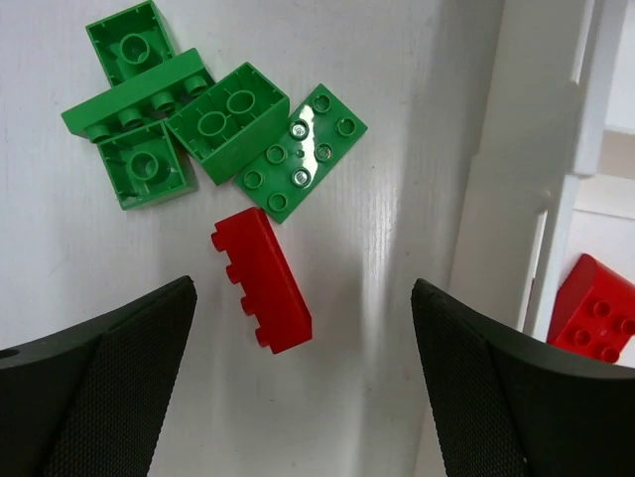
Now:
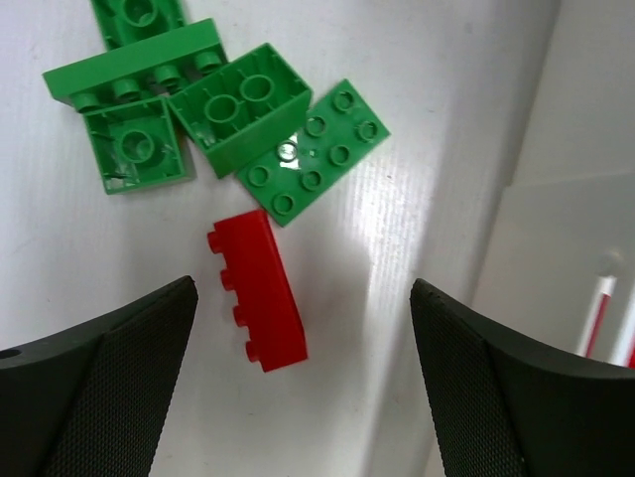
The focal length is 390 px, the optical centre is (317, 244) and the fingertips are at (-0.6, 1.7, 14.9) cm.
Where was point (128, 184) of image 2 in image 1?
[139, 199]
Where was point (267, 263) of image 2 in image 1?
[265, 254]
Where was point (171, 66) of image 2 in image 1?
[165, 93]
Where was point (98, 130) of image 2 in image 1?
[111, 156]
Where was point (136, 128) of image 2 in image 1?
[142, 150]
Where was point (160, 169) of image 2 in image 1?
[166, 183]
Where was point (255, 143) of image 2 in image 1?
[244, 150]
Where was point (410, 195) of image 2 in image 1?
[394, 181]
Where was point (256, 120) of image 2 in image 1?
[241, 129]
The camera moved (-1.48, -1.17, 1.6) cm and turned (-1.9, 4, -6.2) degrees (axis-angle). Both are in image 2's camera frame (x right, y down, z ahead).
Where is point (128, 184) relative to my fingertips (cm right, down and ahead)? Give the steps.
Match in image 1: (139, 199)
Lens distortion: small
With the camera's turn undone = (139, 199) rotated by (1.9, -4, 6.2) degrees = (111, 163)
Disparity in y = 163 − 184 = -21 px
Pixels from centre = 163 − 244 = -81 px
Depth = (focal length × move down − pixels from centre × move ahead) ÷ disparity = (390 × (-1.17) − (-81) × 1.6) ÷ (-21) = (-456.3 − (-129.6)) ÷ (-21) = -326.7 ÷ (-21) = 15.6 cm
Right of the camera = (x − centre x) × depth ÷ focal length = (128 − 317) × 15.6 ÷ 390 = -7.6 cm
Down from the camera = (y − centre y) × depth ÷ focal length = (184 − 244) × 15.6 ÷ 390 = -2.4 cm
Offset = (right, down, depth) − fingertips = (-7.6, -2.4, 15.6) − (-0.6, 1.7, 14.9) = (-7.0, -4.1, 0.7) cm
Between the fingers? no
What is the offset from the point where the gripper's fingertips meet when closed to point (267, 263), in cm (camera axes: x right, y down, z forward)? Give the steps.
Match in image 1: (265, 254)
Lens distortion: small
With the camera's turn undone = (265, 254) rotated by (1.9, -4, 6.2) degrees = (237, 234)
Disparity in x = 237 − 267 = -30 px
Pixels from centre = 237 − 317 = -80 px
Depth = (focal length × move right − pixels from centre × move ahead) ÷ disparity = (390 × (-1.48) − (-80) × 1.6) ÷ (-30) = (-577.2 − (-128)) ÷ (-30) = -449.2 ÷ (-30) = 15.0 cm
Right of the camera = (x − centre x) × depth ÷ focal length = (267 − 317) × 15.0 ÷ 390 = -1.9 cm
Down from the camera = (y − centre y) × depth ÷ focal length = (263 − 244) × 15.0 ÷ 390 = 0.7 cm
Offset = (right, down, depth) − fingertips = (-1.9, 0.7, 15.0) − (-0.6, 1.7, 14.9) = (-1.3, -1.0, 0.1) cm
Between the fingers? maybe
